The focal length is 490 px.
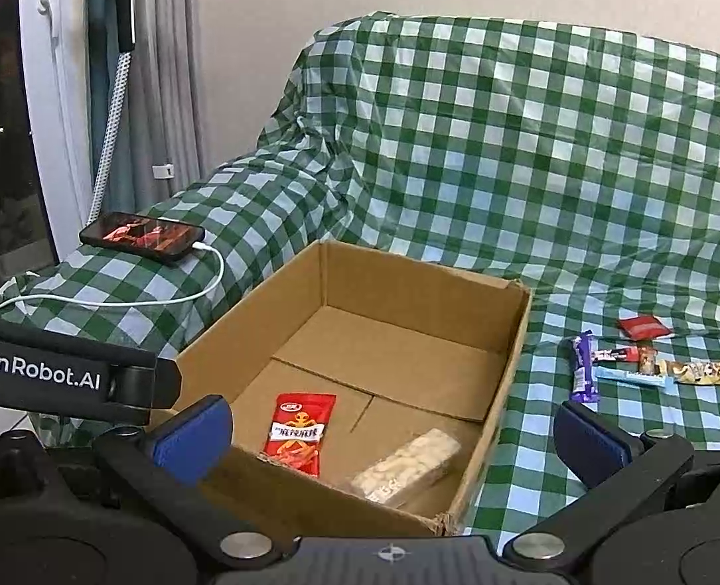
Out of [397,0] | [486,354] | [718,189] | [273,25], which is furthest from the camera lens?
[273,25]

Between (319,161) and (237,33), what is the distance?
1.638 ft

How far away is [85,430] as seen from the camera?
420mm

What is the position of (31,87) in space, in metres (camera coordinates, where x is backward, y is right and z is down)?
(-0.938, -0.811, -0.490)

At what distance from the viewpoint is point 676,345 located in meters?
0.630

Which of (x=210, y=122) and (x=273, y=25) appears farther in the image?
(x=210, y=122)

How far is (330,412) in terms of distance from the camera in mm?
510

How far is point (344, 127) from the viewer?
0.879 m

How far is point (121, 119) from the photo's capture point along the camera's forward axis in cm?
91.5

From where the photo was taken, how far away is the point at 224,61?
3.666 ft

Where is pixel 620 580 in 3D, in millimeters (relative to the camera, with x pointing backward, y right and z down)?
(-45, 30, 34)

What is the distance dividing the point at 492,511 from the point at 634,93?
2.276ft

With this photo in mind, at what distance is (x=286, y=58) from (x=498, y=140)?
0.558 meters

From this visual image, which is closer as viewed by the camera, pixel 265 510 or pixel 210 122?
pixel 265 510

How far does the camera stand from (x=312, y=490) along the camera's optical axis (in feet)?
1.081

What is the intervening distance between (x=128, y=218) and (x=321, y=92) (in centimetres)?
46.1

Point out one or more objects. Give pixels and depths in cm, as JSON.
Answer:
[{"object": "phone", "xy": [143, 237], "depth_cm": 55.9}, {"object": "sofa", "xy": [597, 158], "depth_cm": 74.3}]

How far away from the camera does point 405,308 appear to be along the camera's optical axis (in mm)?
638
